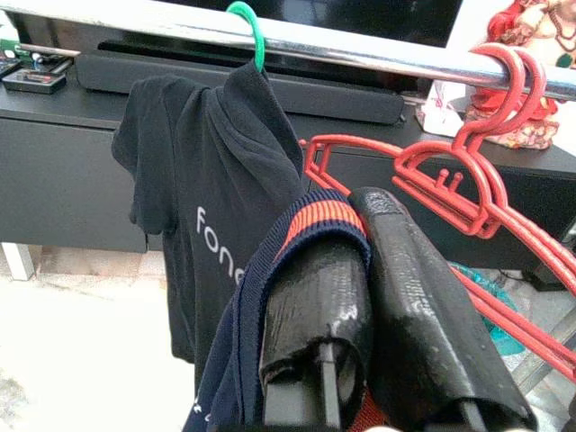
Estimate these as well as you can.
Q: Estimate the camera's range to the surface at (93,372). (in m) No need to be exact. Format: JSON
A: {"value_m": 0.87}
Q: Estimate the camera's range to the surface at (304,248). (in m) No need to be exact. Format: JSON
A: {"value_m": 0.06}
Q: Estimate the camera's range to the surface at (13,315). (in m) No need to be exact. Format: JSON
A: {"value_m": 0.95}
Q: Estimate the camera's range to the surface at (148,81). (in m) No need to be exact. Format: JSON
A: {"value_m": 0.37}
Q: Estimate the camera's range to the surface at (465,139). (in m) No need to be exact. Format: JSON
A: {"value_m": 0.29}
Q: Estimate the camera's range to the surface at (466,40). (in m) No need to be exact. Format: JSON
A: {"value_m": 1.09}
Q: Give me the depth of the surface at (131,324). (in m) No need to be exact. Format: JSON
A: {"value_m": 0.98}
